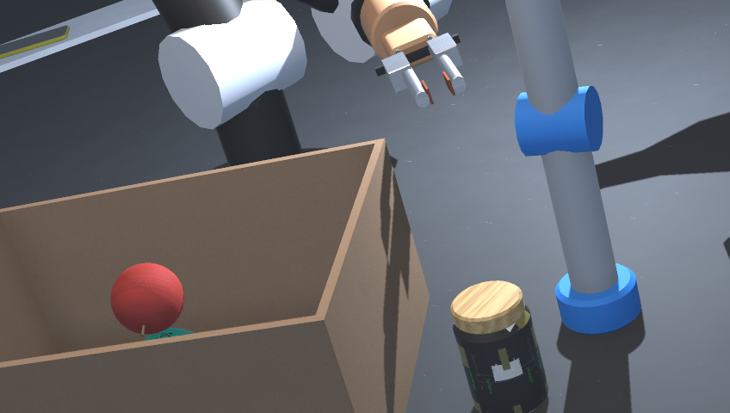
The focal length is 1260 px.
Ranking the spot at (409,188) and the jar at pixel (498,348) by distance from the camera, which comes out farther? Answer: the spot at (409,188)
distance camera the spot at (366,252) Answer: 1011 mm
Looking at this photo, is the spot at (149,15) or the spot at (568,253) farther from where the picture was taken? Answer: the spot at (149,15)
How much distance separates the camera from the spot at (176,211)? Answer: 1197 mm
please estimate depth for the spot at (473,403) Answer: 1035 mm
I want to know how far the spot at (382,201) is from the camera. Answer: 1090 mm
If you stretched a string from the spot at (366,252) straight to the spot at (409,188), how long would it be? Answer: 431 mm
